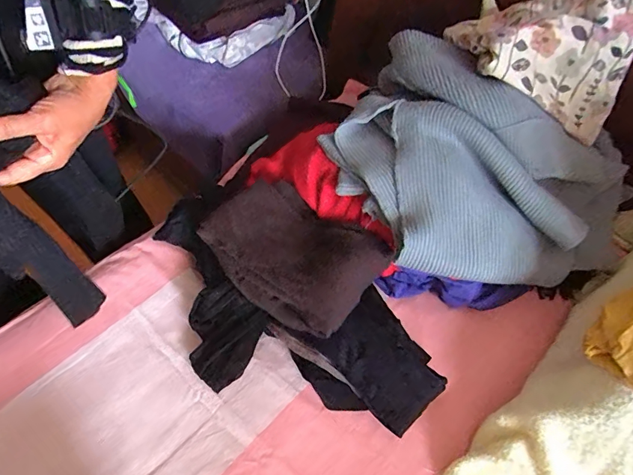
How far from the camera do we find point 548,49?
53.8 centimetres

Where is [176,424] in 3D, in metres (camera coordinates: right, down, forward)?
(-0.167, 0.222, 0.481)

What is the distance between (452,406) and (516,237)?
0.21m

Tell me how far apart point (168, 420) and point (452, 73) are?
1.830ft

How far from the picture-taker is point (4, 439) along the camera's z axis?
1.540 ft

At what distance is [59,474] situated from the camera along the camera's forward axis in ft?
1.48

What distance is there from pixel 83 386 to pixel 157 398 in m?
0.10

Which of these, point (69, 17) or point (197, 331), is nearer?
point (69, 17)

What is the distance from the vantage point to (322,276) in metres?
0.50

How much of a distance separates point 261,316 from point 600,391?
37.1 centimetres

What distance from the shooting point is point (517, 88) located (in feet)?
1.72

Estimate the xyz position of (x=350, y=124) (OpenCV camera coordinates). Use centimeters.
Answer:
(4.4, -15.0, 57.6)

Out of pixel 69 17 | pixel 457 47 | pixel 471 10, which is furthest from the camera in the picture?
pixel 471 10

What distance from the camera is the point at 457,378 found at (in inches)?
20.36

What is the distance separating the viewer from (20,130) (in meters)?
0.39

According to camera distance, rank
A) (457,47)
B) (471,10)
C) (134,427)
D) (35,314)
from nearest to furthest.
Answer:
(134,427), (35,314), (457,47), (471,10)

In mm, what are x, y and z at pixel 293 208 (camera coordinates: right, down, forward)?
(-34, -39, 597)

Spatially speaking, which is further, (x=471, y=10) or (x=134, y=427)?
(x=471, y=10)

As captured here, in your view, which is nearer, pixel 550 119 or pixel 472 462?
pixel 472 462

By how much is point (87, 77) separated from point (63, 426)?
40.0cm

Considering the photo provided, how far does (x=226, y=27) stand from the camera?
905 mm

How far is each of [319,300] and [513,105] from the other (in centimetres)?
32.5

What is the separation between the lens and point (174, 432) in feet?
1.56
